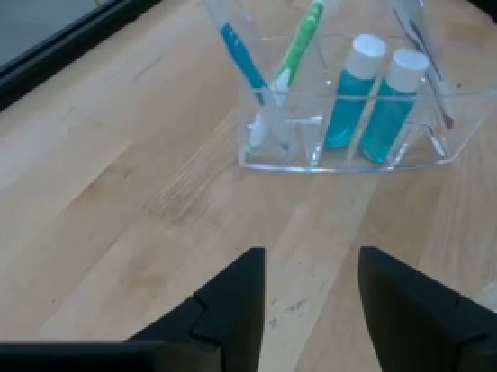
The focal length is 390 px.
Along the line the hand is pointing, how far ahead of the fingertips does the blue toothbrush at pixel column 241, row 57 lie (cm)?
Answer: 14.4
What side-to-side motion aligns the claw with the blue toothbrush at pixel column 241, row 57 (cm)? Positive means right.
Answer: -3.0
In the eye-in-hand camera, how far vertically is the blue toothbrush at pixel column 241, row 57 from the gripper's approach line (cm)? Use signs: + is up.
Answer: 5.2
